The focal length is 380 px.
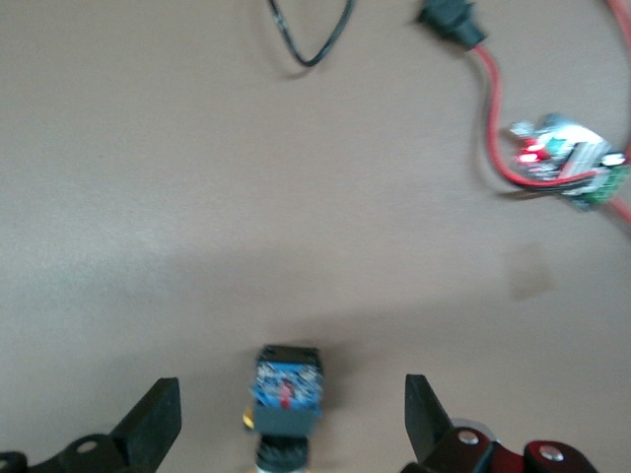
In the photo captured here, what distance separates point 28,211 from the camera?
0.722 ft

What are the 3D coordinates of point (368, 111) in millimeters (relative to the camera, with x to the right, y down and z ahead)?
(28, -72, 213)

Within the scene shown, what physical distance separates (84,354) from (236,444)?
4.12 inches

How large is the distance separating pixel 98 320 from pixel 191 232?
77 millimetres

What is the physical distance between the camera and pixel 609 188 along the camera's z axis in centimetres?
20.4

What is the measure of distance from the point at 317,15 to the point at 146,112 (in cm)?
11.1

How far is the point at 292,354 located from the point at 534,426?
14.7 centimetres

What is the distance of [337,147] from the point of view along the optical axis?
0.214 metres

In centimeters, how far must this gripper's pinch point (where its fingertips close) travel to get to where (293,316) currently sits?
5.9

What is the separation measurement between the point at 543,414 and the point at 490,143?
15.9 cm

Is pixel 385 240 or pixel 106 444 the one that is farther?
pixel 385 240

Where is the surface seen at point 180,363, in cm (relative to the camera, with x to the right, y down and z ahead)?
(-8.1, 7.2, 22.3)

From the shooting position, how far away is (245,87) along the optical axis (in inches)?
8.41

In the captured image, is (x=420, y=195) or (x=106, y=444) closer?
(x=106, y=444)

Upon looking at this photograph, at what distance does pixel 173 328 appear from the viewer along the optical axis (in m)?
0.222

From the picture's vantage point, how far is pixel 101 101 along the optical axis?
0.708ft

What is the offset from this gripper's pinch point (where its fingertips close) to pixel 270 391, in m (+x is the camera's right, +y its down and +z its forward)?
(-0.014, 0.015, 0.030)

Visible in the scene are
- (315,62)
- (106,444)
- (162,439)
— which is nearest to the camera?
(106,444)

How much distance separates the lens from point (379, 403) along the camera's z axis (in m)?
0.222

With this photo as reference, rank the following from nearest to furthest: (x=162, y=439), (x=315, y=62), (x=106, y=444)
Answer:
(x=106, y=444), (x=162, y=439), (x=315, y=62)

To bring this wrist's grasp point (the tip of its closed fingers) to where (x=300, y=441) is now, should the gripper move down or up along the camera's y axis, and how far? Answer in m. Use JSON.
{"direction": "down", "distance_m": 0.046}

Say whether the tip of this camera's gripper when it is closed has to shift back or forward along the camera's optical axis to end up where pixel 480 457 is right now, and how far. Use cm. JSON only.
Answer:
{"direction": "back", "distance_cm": 6.8}

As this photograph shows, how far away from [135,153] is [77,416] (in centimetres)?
16.0

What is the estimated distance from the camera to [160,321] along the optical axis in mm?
222

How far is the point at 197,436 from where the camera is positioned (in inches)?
8.89

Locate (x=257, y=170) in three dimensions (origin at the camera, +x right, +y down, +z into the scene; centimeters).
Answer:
(-3.4, -3.9, 21.6)

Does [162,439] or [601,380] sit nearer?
[162,439]
